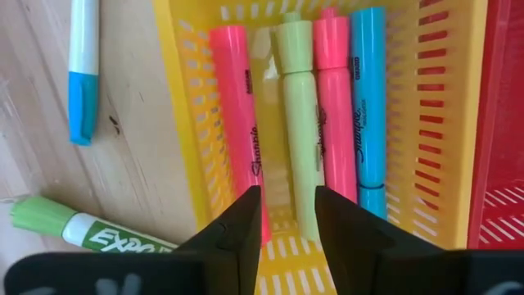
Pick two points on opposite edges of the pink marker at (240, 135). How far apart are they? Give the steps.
Physical size ≈ 1.5 cm
Endpoints: (227, 137), (257, 133)
Size in the image = √((257 - 227)² + (137 - 133)²) = 30 px
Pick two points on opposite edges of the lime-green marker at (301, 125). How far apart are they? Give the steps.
Physical size ≈ 1.7 cm
Endpoints: (287, 127), (320, 124)
Size in the image = √((320 - 287)² + (127 - 124)²) = 33 px
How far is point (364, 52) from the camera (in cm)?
12.8
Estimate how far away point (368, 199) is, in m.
0.15
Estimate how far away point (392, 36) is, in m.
0.13
